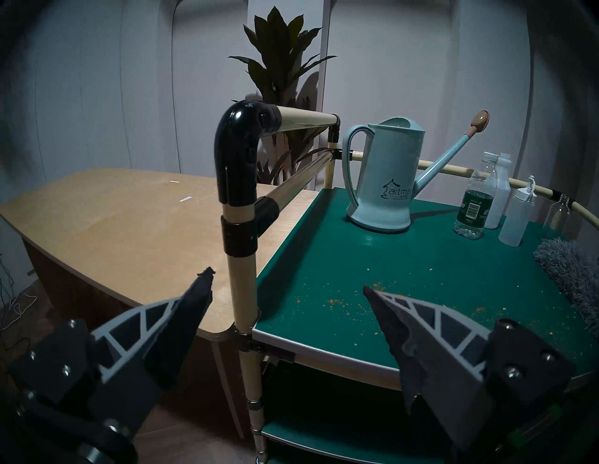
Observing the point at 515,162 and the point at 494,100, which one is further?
the point at 515,162

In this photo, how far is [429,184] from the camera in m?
1.460

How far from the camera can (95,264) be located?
355mm

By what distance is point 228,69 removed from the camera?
1594mm

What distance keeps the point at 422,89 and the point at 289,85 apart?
2.831 feet

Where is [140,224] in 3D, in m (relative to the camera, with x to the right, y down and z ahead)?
(-0.359, -0.013, 0.497)

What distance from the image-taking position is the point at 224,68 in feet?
5.253

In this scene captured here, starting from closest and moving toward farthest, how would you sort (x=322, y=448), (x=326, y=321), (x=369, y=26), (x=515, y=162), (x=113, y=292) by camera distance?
1. (x=326, y=321)
2. (x=113, y=292)
3. (x=322, y=448)
4. (x=515, y=162)
5. (x=369, y=26)

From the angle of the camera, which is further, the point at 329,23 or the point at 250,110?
the point at 329,23

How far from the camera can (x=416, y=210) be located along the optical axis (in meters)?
0.601

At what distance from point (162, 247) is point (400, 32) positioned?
1.787 metres

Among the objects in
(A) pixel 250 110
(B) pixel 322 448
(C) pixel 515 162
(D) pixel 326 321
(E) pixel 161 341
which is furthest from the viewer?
(C) pixel 515 162

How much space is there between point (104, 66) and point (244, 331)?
242.9cm

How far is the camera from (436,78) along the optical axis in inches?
50.14

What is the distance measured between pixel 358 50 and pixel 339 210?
1.402m

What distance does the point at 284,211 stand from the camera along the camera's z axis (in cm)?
60.4

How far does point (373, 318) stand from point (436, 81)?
1.688 metres

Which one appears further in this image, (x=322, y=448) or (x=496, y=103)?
(x=496, y=103)

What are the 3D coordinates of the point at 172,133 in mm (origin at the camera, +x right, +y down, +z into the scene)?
(-1111, -879, 1941)

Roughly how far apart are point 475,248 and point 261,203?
453 mm

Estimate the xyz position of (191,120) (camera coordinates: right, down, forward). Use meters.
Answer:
(-0.900, -0.961, 1.865)

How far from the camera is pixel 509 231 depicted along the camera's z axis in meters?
0.436

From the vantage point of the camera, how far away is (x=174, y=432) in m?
0.678
